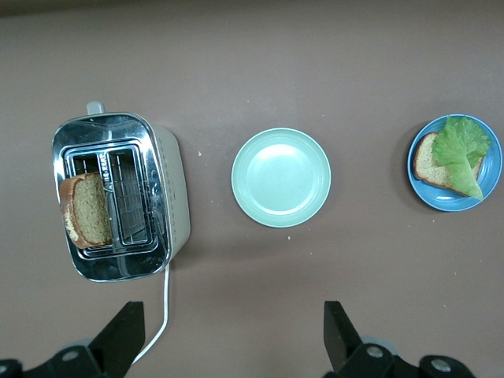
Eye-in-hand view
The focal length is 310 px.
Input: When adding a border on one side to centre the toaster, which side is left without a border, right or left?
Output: right
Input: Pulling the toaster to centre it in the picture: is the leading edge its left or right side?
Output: right
